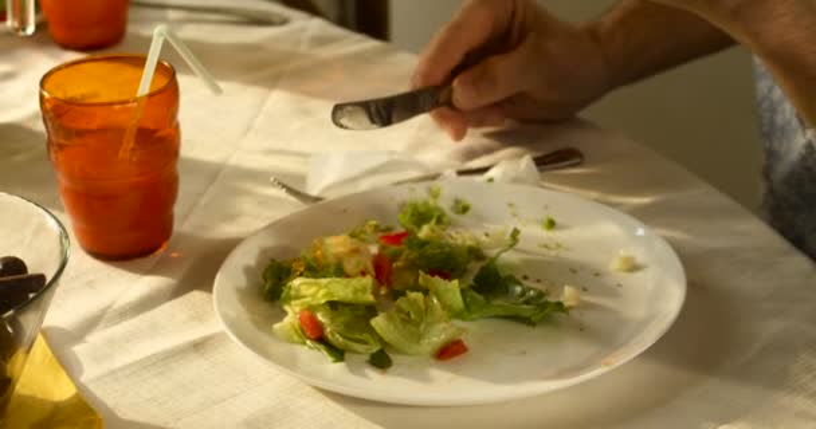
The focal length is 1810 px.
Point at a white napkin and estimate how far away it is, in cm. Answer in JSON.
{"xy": [395, 170], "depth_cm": 117.4}
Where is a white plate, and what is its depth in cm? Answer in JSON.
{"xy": [487, 341], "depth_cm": 97.0}
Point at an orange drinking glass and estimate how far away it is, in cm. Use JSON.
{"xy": [113, 152], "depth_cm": 104.6}
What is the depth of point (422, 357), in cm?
95.6
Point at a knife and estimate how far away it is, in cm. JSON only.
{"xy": [389, 107], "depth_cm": 121.9}
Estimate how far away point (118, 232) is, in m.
1.06
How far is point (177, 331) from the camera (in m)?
1.00
